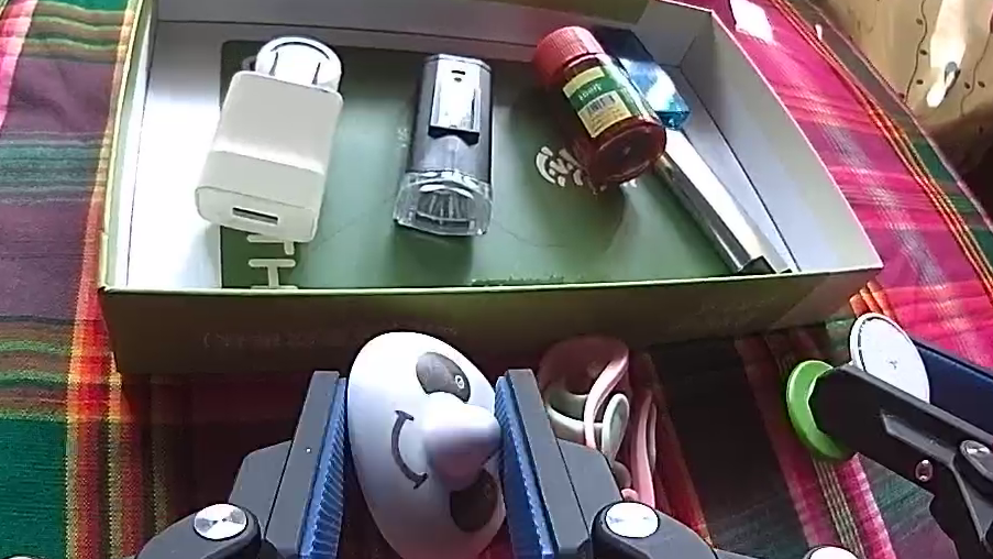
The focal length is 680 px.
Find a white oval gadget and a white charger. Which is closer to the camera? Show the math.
White oval gadget: pixel (420, 424), depth ~ 11.0 cm
White charger: pixel (262, 181), depth ~ 17.1 cm
Depths: 11.0 < 17.1
Closer: white oval gadget
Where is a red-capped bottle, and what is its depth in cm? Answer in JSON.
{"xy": [616, 136], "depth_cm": 21.6}
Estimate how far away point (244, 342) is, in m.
0.144
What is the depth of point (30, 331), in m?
0.150
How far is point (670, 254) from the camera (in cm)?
22.4
